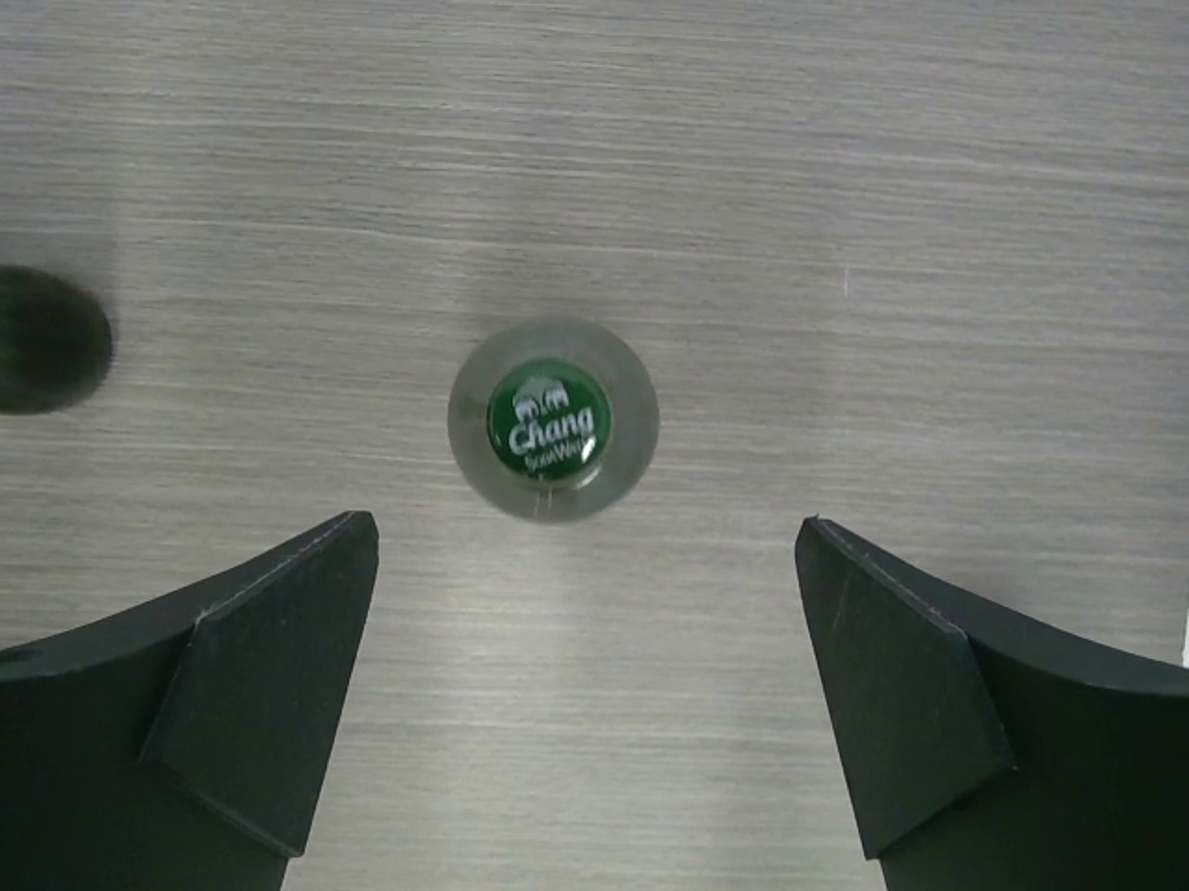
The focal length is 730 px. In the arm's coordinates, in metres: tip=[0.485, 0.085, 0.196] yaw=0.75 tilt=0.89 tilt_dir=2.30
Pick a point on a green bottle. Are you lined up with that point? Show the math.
Green bottle: pixel (554, 416)
Spot straight below the gripper: (581, 515)
Error right in the image ~ -0.006 m
Error up in the image ~ 0.025 m
Image right, in the arm's axes = (cos(yaw), sin(yaw)) = (cos(0.75), sin(0.75)) = (0.732, 0.682)
Image up, in the arm's axes = (-sin(yaw), cos(yaw)) = (-0.682, 0.732)
Move = error right * image right + error up * image up = -0.006 * (0.732, 0.682) + 0.025 * (-0.682, 0.732) = (-0.021, 0.014) m
New position = tip + move = (0.485, 0.085) + (-0.021, 0.014) = (0.464, 0.099) m
Distance to move = sqrt((-0.021)**2 + 0.014**2) = 0.025 m
Lined up (within 0.02 m)? 0.025 >= 0.02, so no
